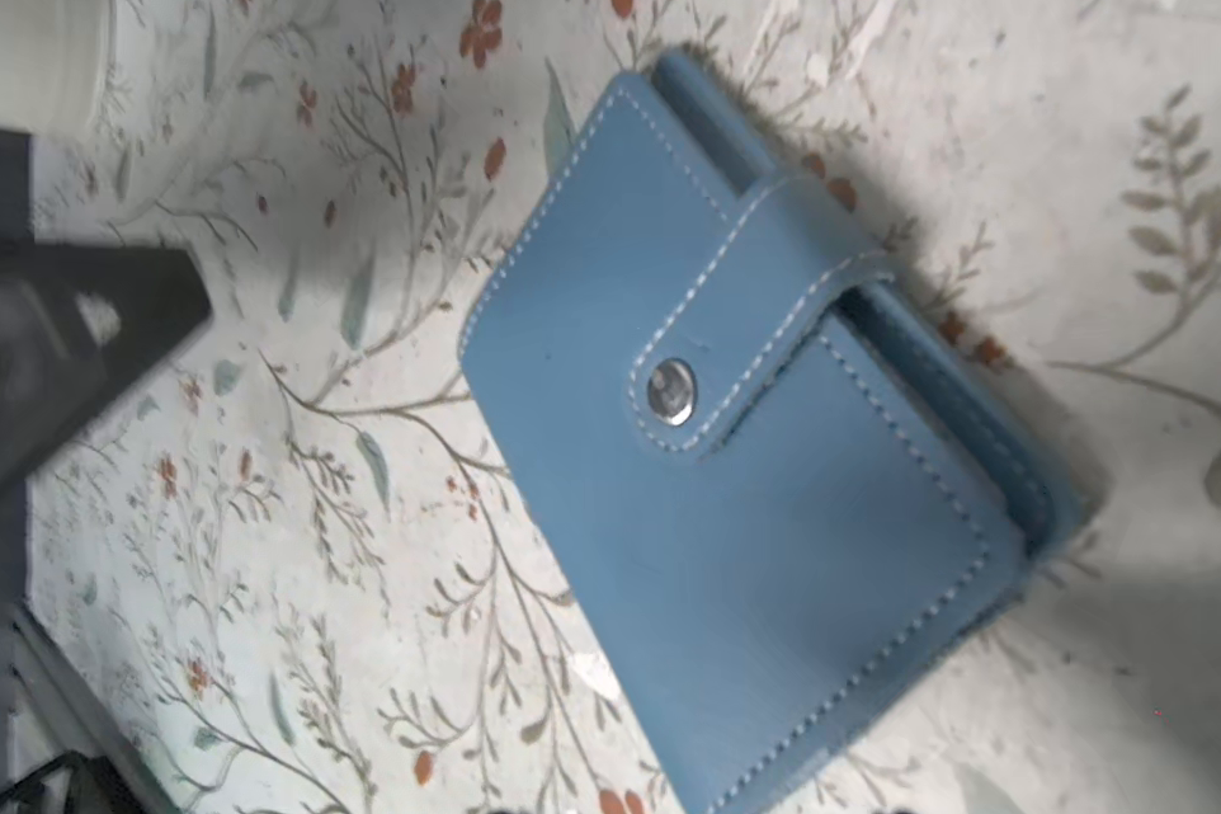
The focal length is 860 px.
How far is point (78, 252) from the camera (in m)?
0.15
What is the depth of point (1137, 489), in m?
0.11
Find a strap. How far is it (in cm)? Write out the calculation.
Location: (791, 254)
Opposite edges: (634, 414), (843, 211)
Size in pixels = √((843 − 634)² + (414 − 211)²) = 291 px
Physical size ≈ 4.4 cm
Depth = focal length × physical size ÷ size in pixels = 860 × 4.4 ÷ 291 = 13.0 cm
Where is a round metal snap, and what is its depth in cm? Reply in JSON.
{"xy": [673, 381], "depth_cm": 13.2}
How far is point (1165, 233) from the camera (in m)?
0.10
